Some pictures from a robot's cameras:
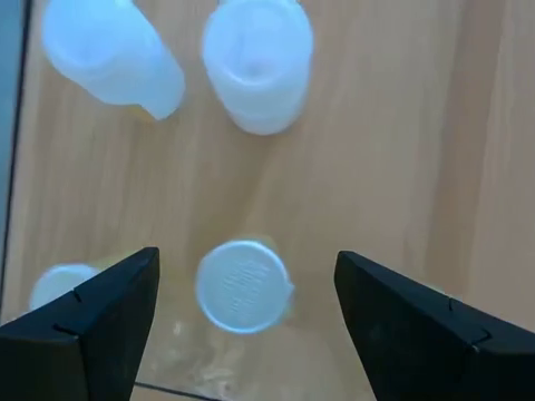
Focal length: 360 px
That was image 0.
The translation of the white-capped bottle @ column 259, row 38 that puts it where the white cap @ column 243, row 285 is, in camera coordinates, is 0 centimetres to the left, 7 centimetres down and 0 centimetres forward.
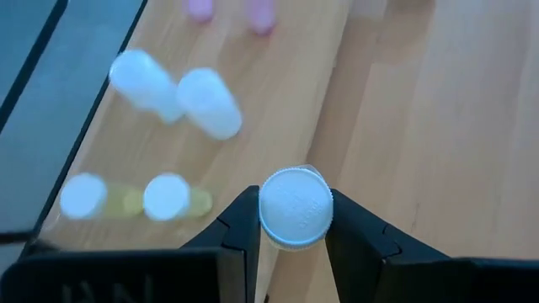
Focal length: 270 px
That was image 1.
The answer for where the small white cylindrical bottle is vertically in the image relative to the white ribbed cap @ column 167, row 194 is up.
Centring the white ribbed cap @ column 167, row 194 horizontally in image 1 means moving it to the right.
